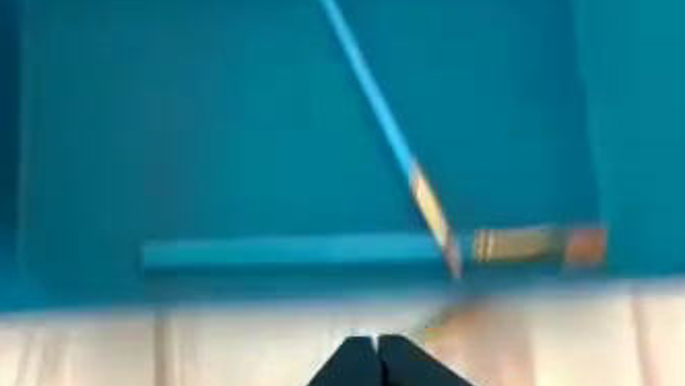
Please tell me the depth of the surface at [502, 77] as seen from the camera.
29.3cm

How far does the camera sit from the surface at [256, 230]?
26.2cm

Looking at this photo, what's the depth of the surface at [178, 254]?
25.5cm

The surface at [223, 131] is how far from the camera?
27.1cm

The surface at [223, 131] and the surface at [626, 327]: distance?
18.2cm

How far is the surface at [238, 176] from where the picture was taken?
26.7cm

